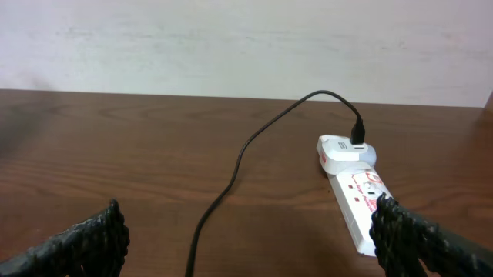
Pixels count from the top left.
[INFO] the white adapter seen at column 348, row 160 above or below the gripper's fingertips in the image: above
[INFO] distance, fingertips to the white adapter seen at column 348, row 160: 0.268 meters
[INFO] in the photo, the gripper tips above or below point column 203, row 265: above
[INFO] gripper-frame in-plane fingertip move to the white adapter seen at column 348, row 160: 0.135 meters to the right; 0.091 meters down
